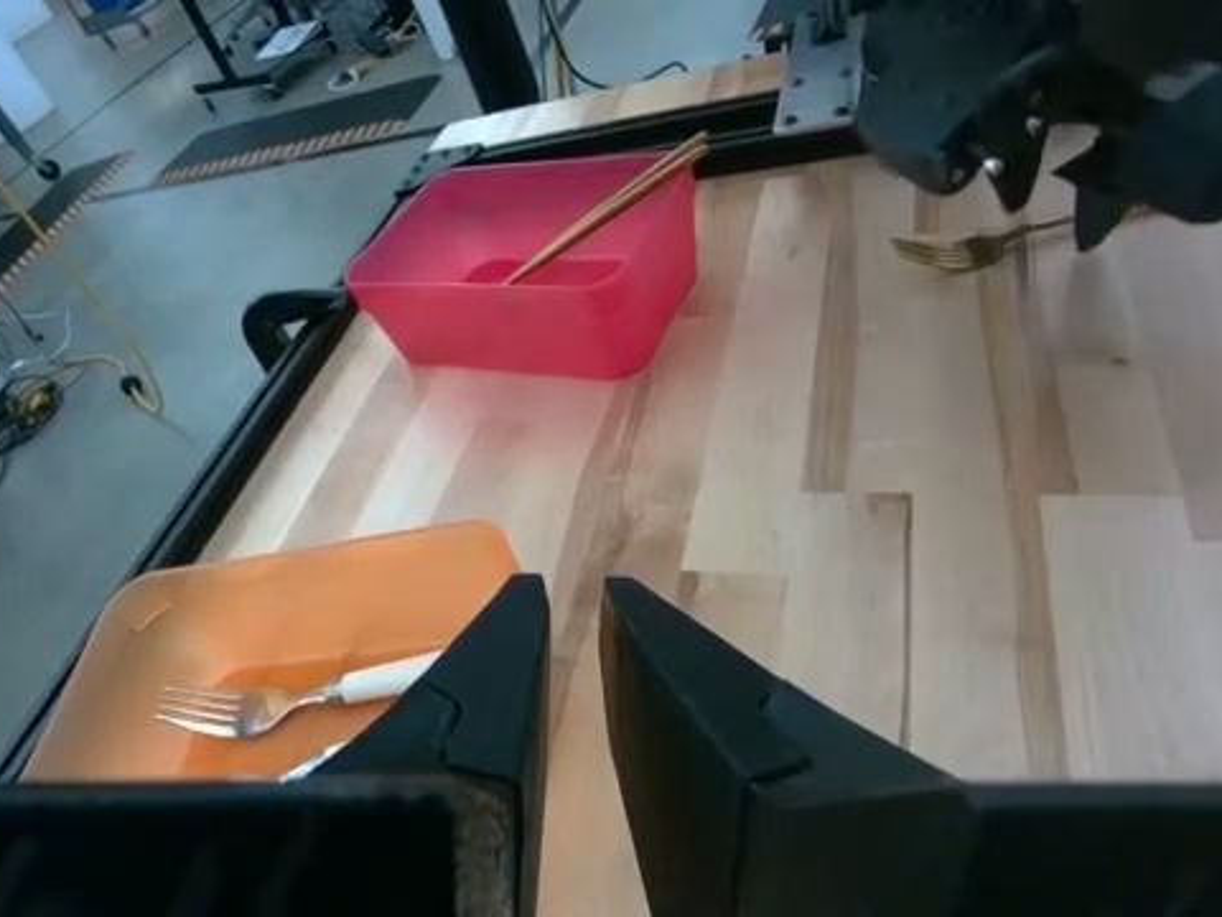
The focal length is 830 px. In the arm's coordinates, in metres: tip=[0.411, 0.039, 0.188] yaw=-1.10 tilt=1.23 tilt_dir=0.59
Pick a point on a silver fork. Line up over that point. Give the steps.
Silver fork: pixel (227, 714)
Where the gripper would land: below the image
Offset right in the image ~ -0.197 m
Offset up in the image ~ 0.134 m
Image right, in the arm's axes = (cos(yaw), sin(yaw)) = (cos(-1.10), sin(-1.10)) = (0.454, -0.891)
Image up, in the arm's axes = (-sin(yaw), cos(yaw)) = (0.891, 0.454)
Move = offset right * image right + offset up * image up = -0.197 * (0.454, -0.891) + 0.134 * (0.891, 0.454) = (0.030, 0.236) m
New position = tip + move = (0.411, 0.039) + (0.030, 0.236) = (0.441, 0.275) m
Length of the move = sqrt(0.030**2 + 0.236**2) = 0.238 m
Lined up before the move (within 0.02 m)? 0.238 >= 0.02, so no
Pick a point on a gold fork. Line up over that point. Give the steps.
Gold fork: pixel (953, 253)
Where the gripper would land: below the image
Offset right in the image ~ 0.178 m
Offset up in the image ~ 0.319 m
Image right, in the arm's axes = (cos(yaw), sin(yaw)) = (cos(-1.10), sin(-1.10)) = (0.454, -0.891)
Image up, in the arm's axes = (-sin(yaw), cos(yaw)) = (0.891, 0.454)
Move = offset right * image right + offset up * image up = 0.178 * (0.454, -0.891) + 0.319 * (0.891, 0.454) = (0.365, -0.014) m
New position = tip + move = (0.411, 0.039) + (0.365, -0.014) = (0.776, 0.025) m
Length of the move = sqrt(0.365**2 + (-0.014)**2) = 0.365 m
Lined up before the move (within 0.02 m)? 0.365 >= 0.02, so no
